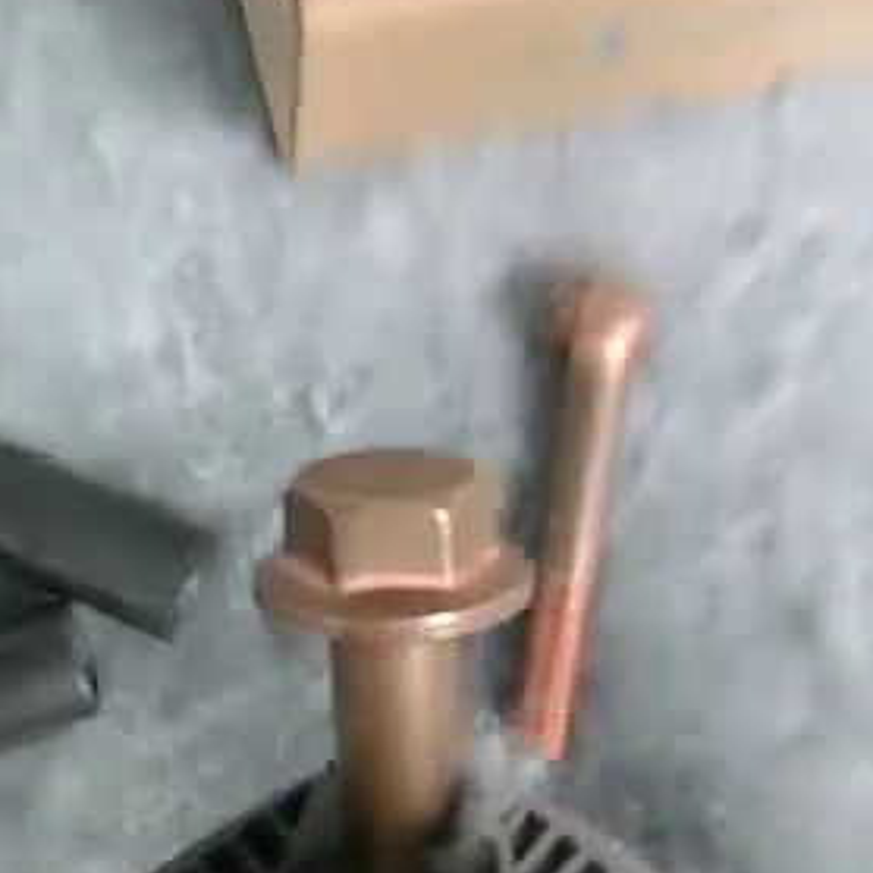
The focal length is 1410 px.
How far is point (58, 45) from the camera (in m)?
0.216
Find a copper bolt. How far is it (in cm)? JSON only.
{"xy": [607, 312], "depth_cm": 21.2}
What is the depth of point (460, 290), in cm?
22.3
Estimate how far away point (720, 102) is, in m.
0.230
